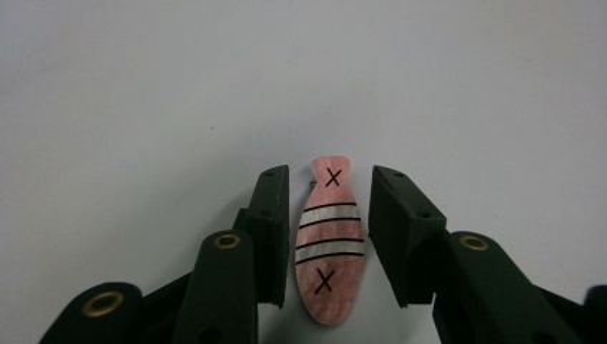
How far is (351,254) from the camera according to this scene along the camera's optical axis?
91 millimetres

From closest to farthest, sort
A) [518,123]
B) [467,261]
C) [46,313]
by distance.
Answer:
[467,261], [46,313], [518,123]

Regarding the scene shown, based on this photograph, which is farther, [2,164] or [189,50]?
[189,50]

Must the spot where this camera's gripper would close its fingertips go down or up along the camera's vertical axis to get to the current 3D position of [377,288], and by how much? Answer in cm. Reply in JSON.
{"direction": "down", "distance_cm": 3.1}

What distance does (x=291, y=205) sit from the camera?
0.343 feet

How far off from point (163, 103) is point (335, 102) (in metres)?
0.078

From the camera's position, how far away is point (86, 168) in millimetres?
123

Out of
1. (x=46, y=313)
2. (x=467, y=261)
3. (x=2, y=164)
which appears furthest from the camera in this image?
(x=2, y=164)

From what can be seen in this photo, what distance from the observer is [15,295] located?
0.331 ft

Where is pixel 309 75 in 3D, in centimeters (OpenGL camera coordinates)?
(0.3, 4.7, -15.1)

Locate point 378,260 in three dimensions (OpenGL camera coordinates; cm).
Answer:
(2.4, -2.8, -9.8)

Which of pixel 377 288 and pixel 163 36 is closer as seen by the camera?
pixel 377 288

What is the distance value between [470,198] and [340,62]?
0.288 ft

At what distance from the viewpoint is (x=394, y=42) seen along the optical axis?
165 mm

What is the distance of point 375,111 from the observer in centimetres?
14.3

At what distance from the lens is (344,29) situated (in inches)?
6.59

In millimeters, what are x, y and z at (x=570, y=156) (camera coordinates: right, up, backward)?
(119, 7, -138)

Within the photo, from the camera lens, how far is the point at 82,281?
0.104m

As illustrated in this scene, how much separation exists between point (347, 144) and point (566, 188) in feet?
0.310

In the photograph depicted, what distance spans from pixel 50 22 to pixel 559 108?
10.20 inches

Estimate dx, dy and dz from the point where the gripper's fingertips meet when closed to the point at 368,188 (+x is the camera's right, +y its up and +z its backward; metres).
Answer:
(0.016, 0.001, -0.008)

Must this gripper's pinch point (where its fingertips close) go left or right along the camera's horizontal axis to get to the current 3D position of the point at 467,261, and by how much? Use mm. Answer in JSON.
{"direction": "right", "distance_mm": 23}

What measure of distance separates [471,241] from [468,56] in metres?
0.132

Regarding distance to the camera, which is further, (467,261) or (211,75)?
(211,75)

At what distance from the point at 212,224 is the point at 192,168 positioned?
2.6 centimetres

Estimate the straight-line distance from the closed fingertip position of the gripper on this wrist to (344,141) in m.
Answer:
0.031

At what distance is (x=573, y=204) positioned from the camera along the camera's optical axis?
0.417 feet
